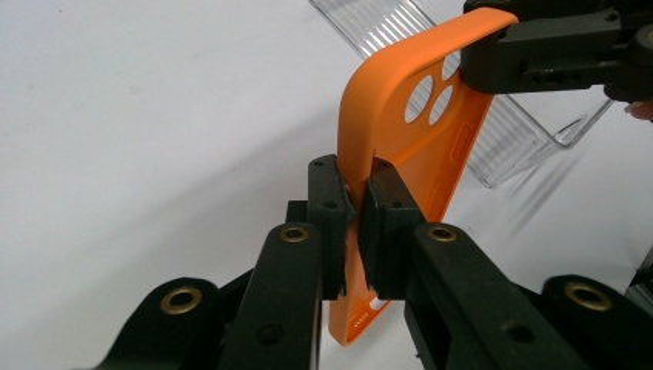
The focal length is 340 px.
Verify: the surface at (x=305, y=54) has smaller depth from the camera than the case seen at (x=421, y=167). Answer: nope
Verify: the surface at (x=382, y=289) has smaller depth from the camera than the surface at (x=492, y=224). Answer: yep
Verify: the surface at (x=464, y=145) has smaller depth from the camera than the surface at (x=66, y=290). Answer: yep
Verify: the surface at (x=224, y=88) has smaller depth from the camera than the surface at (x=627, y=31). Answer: nope
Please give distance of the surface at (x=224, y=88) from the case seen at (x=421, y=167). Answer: about 18.5 cm
